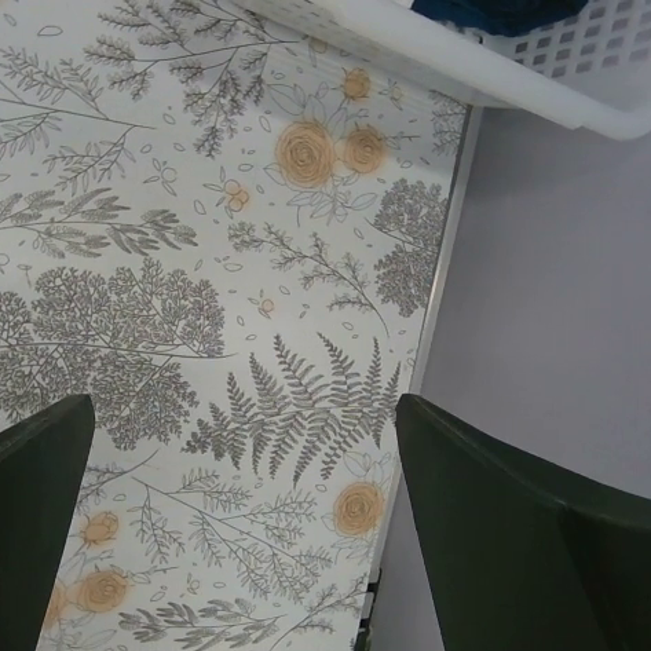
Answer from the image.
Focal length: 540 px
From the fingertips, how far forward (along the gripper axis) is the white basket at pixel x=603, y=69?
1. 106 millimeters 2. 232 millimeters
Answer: 2
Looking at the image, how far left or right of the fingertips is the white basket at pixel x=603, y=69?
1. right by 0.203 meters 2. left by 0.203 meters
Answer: 1
